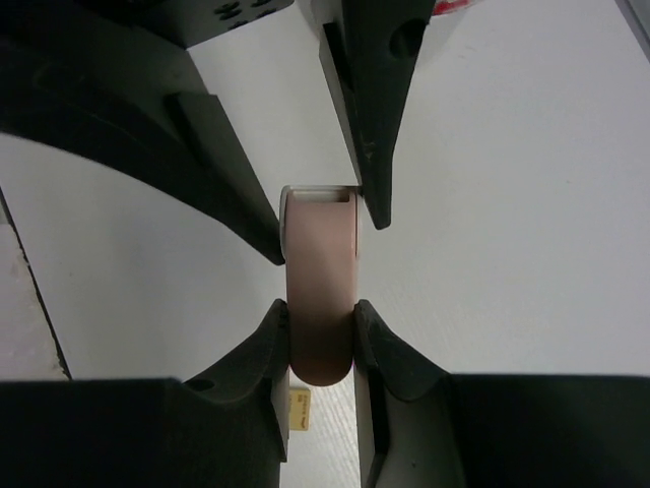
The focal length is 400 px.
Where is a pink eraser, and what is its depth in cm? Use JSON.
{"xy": [320, 264], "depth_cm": 12.3}
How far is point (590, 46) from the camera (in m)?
0.461
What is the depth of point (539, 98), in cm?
43.6
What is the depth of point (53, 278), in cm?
32.4
